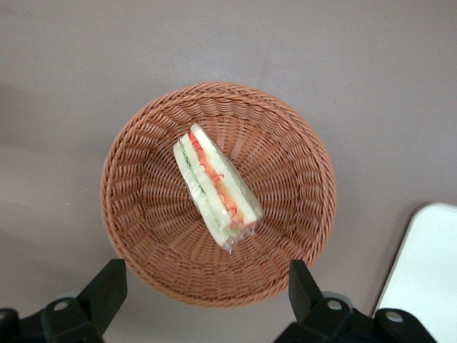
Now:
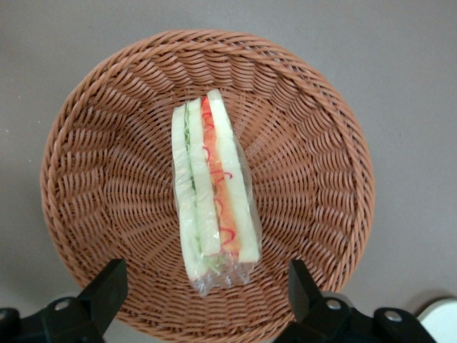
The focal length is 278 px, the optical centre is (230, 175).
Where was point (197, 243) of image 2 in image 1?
[216, 223]
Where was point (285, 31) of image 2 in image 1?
[227, 65]
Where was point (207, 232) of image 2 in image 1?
[219, 213]
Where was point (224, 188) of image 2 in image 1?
[221, 184]
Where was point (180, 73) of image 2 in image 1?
[168, 121]
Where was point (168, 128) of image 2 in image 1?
[174, 160]
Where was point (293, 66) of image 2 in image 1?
[238, 91]
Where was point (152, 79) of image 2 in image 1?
[151, 133]
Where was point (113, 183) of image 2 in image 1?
[150, 212]
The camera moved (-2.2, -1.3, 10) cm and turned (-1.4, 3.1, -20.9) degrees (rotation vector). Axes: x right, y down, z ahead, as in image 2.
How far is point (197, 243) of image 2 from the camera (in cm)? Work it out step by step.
Same point in image 1: (216, 223)
Lens distortion: small
With the camera's turn undone = (216, 223) rotated by (1.4, -3.1, 20.9) degrees = (186, 206)
Shift in y = 206 - 243 = -37 px
Pixels from centre = 206 - 175 = 31 px
Depth = (focal length * move down - pixels from centre * move ahead) / shift = (278 * (-1.3) - 31 * 10) / (-37) = (-361.4 - 310) / (-37) = -671.4 / (-37) = 18.1 cm
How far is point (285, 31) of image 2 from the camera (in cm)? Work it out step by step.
Same point in image 1: (227, 65)
Lens distortion: small
With the camera's turn undone = (227, 65) rotated by (1.4, -3.1, 20.9) degrees = (253, 61)
Shift in x = 253 - 285 = -32 px
Pixels from centre = 253 - 230 = 23 px
Depth = (focal length * move right - pixels from centre * move ahead) / shift = (278 * (-2.2) - 23 * 10) / (-32) = (-611.6 - 230) / (-32) = -841.6 / (-32) = 26.3 cm
